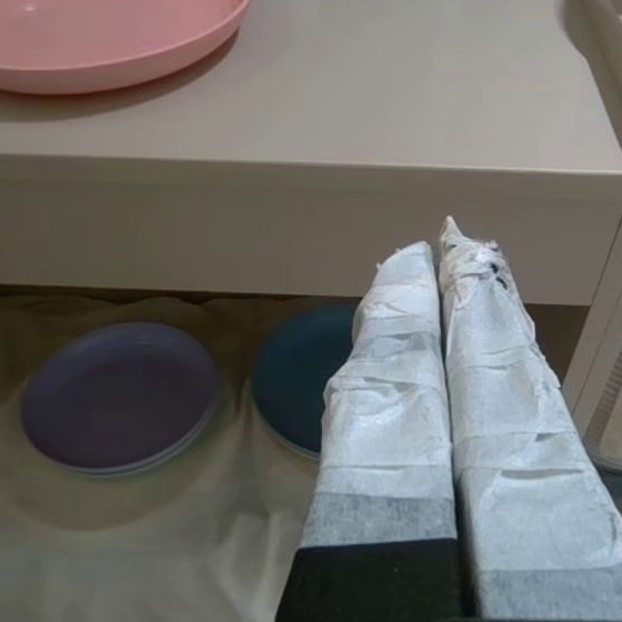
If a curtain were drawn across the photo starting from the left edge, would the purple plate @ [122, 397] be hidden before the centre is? yes
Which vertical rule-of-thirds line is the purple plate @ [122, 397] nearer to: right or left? left
